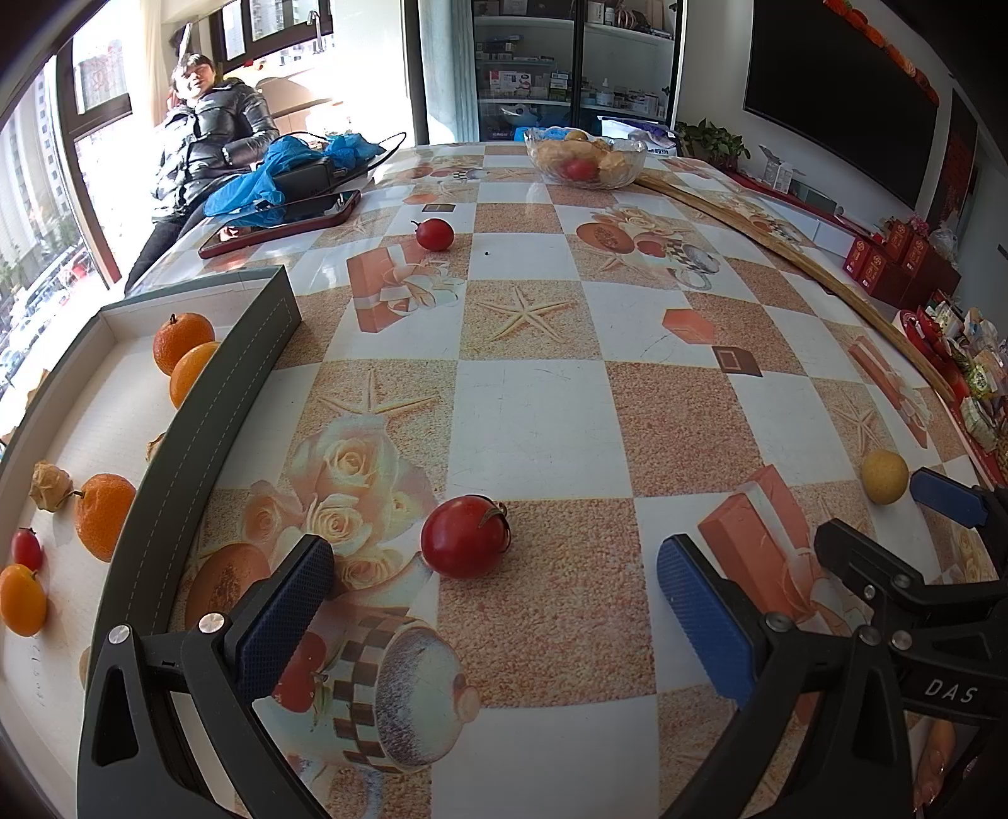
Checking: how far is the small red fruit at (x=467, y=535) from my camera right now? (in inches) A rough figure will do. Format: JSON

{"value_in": 4}

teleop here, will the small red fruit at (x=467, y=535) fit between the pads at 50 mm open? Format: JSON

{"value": true}

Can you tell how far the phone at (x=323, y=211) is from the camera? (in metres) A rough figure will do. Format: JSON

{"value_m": 0.28}

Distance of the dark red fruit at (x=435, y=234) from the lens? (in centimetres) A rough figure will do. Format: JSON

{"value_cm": 21}

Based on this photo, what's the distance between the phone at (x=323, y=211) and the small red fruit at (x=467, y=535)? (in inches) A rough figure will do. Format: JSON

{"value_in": 13}

